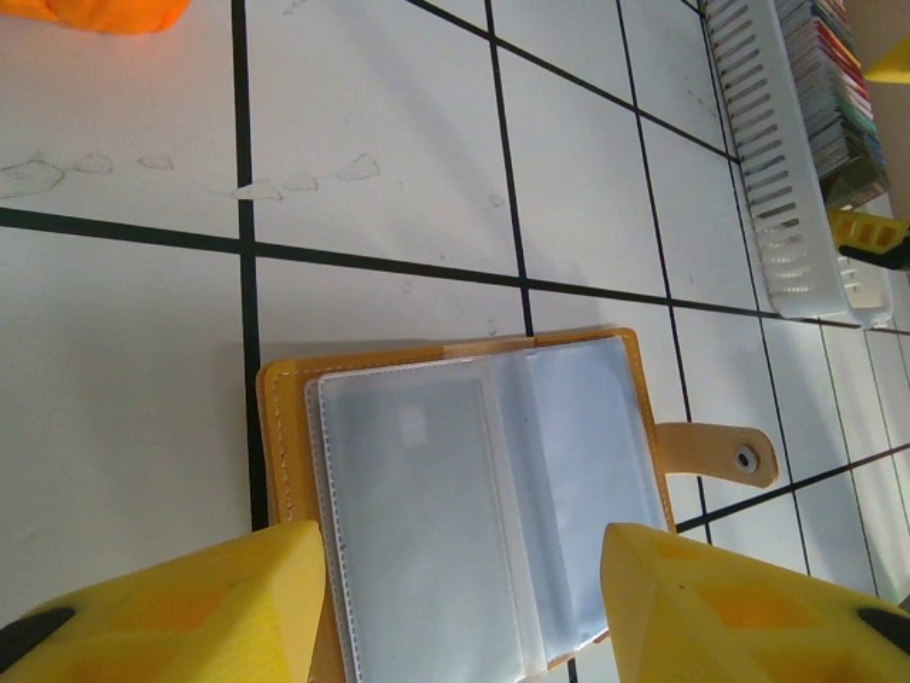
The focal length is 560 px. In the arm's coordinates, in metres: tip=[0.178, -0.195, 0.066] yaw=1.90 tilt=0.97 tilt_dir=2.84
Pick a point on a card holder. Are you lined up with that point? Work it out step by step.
Card holder: at (469, 485)
Where the gripper would land if lowered straight down: (324, 535)
Offset right in the image: about 0.044 m
Offset up in the image: about 0.011 m
Image right, in the arm's axes = (cos(yaw), sin(yaw)) = (cos(1.90), sin(1.90)) = (-0.323, 0.946)
Image up, in the arm's axes = (-sin(yaw), cos(yaw)) = (-0.946, -0.323)
Move = offset right * image right + offset up * image up = 0.044 * (-0.323, 0.946) + 0.011 * (-0.946, -0.323) = (-0.025, 0.038) m
New position = tip + move = (0.178, -0.195) + (-0.025, 0.038) = (0.153, -0.157) m
Distance to move = sqrt((-0.025)^2 + 0.038^2) = 0.045 m
Lined up (within 0.02 m)? 0.045 >= 0.02, so no
